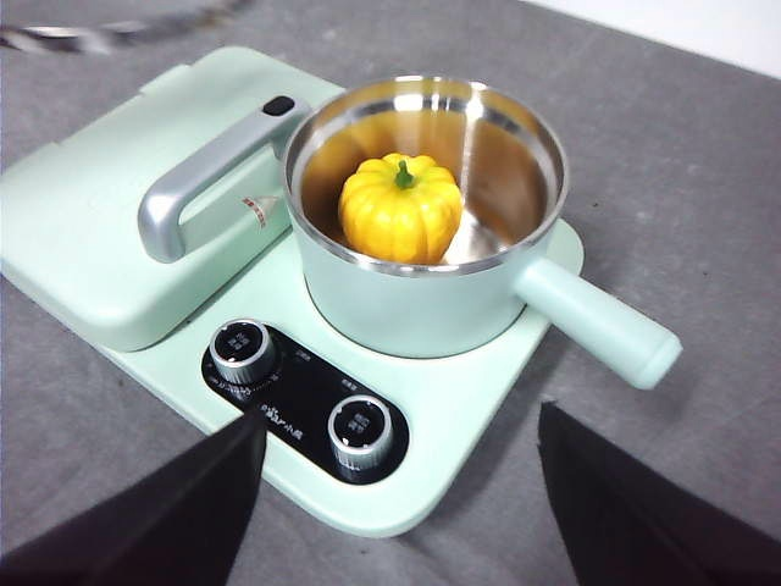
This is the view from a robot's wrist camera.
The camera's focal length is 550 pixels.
<question>Does the hand's line of travel pass the steamer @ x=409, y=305 at a distance of 2 cm or less?</question>
<answer>No.</answer>
<question>Compute the depth of the pumpkin in camera coordinates.</question>
<answer>It's about 33.4 cm away.</answer>
<question>Still short of the steamer after the jaws advance 23 cm straight ahead?</question>
<answer>No.</answer>
